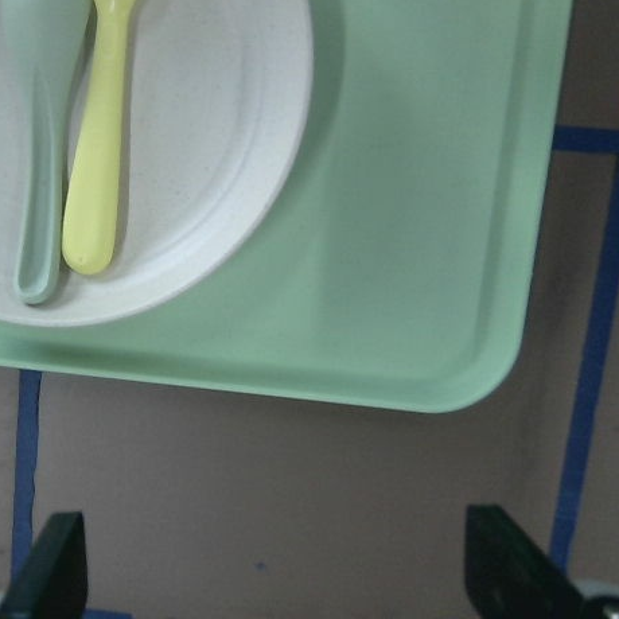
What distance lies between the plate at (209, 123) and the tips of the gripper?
15cm
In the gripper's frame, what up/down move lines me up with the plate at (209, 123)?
Up by 12cm
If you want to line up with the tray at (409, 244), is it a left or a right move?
Right
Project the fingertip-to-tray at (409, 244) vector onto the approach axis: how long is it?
9cm
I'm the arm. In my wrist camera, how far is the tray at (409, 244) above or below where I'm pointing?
Up by 7cm
